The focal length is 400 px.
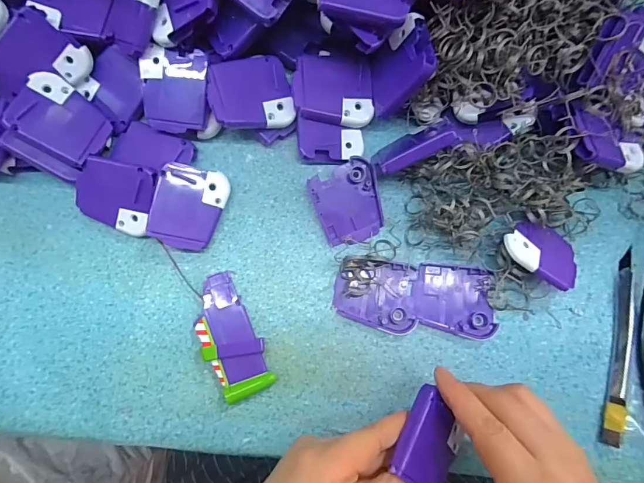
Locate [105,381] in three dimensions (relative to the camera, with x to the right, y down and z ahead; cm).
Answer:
(-15.8, 10.2, 28.8)

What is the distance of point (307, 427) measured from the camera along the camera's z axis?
11.47 inches

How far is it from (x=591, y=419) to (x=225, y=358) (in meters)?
0.270

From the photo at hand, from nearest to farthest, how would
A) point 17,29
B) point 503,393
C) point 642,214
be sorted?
point 503,393
point 17,29
point 642,214

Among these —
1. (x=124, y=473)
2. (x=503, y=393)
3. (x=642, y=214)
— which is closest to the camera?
(x=503, y=393)

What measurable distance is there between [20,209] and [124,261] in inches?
3.61

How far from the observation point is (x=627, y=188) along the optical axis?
12.88 inches

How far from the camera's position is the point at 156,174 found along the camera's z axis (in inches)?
11.38

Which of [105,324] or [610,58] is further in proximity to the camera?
[105,324]

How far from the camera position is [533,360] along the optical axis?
12.08 inches

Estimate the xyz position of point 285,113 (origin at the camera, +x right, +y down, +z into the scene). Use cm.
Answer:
(-2.9, -9.9, 30.7)

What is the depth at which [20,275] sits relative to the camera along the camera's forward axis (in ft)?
0.978

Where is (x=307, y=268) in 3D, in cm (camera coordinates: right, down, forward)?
(-1.1, 2.1, 31.0)

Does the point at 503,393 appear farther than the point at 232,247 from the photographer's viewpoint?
No

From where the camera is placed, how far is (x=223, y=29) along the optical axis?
291 millimetres

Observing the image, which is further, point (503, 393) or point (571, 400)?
point (571, 400)

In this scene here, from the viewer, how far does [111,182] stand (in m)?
0.290

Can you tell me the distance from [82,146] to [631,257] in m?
0.429

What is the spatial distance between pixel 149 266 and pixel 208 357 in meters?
0.084

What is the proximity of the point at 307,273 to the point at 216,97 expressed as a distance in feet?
0.479

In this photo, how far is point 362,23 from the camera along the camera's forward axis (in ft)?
0.853

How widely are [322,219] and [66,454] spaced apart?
59.5 centimetres

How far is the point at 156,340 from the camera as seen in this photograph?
0.296 m
